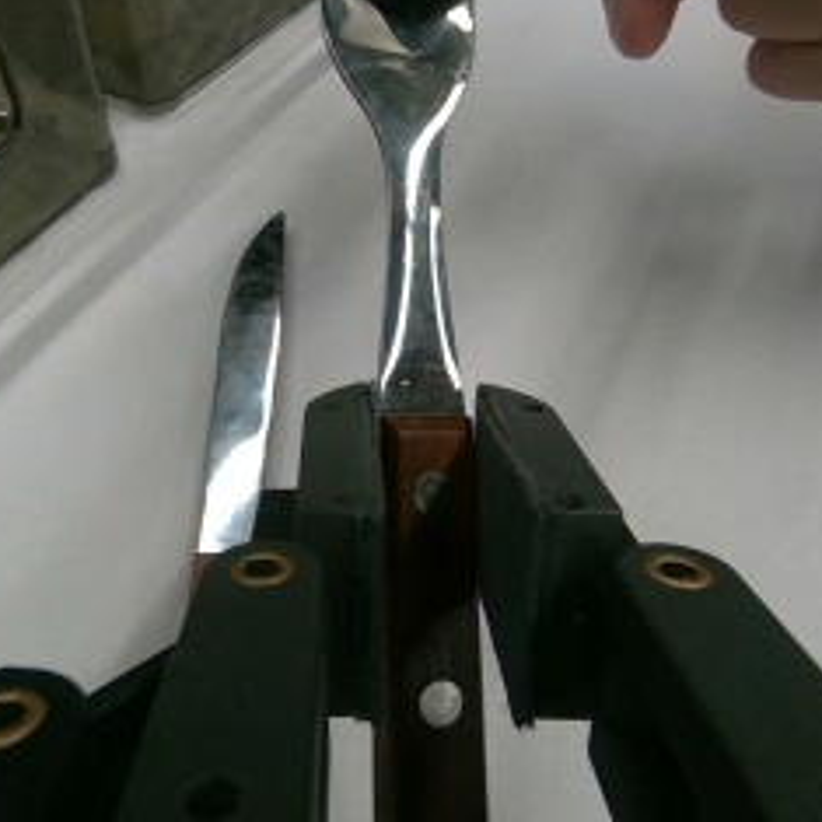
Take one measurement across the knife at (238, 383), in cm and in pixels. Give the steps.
Actual size: about 1.5 cm
Endpoints: (214, 381), (273, 388)
Apparent size = sqrt((273 - 214)^2 + (388 - 381)^2) = 59 px
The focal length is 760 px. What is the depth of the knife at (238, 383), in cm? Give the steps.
Distance = focal length * actual size / apparent size = 760 * 1.5 / 59 = 19.3 cm
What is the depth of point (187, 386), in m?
0.19
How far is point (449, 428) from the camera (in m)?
0.10
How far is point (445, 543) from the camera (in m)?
0.09
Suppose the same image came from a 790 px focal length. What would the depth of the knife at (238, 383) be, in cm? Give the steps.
Distance = focal length * actual size / apparent size = 790 * 1.5 / 59 = 20.1 cm
